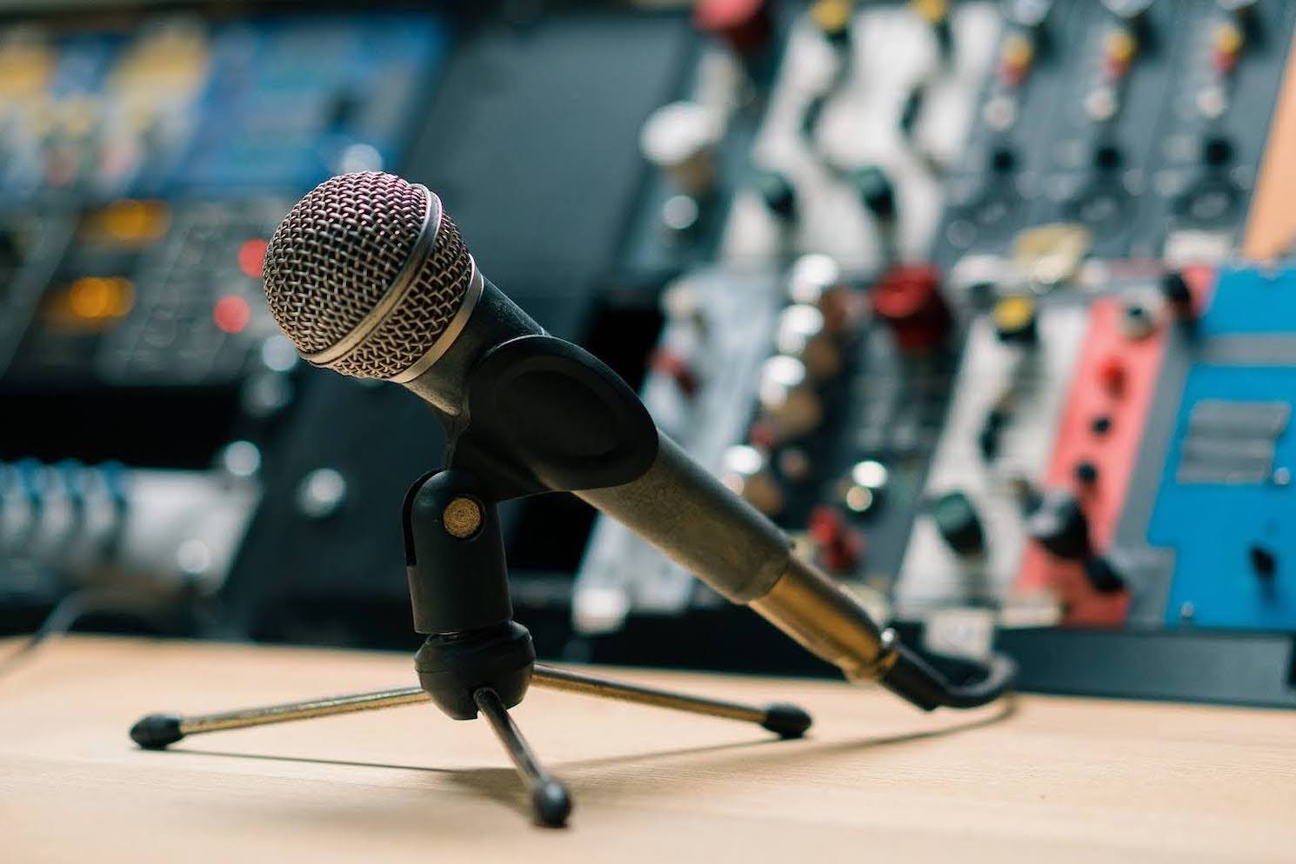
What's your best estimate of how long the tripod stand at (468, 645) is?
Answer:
approx. 0.17 m
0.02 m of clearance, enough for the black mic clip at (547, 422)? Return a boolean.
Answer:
false
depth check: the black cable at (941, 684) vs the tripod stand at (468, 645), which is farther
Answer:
the black cable
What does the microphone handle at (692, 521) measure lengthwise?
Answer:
approx. 0.14 m
